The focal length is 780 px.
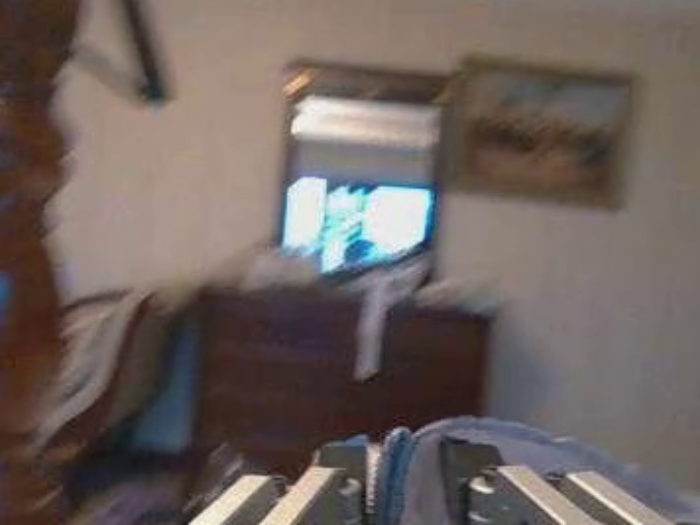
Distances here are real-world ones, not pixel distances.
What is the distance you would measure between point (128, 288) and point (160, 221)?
1.112 ft

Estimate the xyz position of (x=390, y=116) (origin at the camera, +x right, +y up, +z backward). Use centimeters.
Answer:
(18.4, 65.5, -351.8)

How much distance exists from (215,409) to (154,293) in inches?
22.18

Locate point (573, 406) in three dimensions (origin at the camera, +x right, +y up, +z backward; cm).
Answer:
(102.6, -66.0, -352.0)

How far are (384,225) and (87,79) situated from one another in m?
1.495

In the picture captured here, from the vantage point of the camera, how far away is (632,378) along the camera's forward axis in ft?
11.540

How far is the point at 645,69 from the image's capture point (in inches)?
138.88

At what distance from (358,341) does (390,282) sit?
26.5 centimetres

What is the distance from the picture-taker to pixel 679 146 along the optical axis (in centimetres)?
352.4

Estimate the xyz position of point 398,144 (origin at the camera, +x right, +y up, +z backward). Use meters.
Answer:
(0.220, 0.532, -3.520)

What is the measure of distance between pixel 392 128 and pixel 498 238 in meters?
0.695

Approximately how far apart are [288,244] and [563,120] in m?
1.374

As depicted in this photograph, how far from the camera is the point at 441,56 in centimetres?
355.1

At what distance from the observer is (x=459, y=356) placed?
3056 millimetres

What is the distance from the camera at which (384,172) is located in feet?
11.558

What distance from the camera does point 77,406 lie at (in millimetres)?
2851

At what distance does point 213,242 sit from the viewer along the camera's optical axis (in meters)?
3.575

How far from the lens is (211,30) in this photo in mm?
3579
